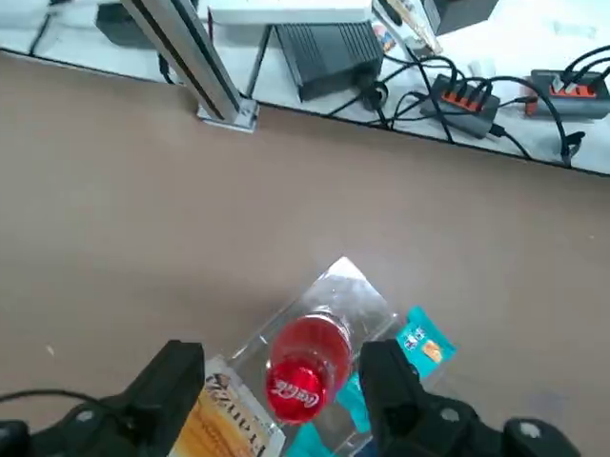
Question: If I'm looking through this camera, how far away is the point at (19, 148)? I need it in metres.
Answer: 0.562 metres

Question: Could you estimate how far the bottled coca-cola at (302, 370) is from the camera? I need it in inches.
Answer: 6.3 inches

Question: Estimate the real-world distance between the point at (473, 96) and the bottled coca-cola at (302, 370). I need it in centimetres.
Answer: 45.8 centimetres

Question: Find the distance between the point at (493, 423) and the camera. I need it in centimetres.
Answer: 45.4 centimetres

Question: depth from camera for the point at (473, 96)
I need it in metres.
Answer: 0.482 metres

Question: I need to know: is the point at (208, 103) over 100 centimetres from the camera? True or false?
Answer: false

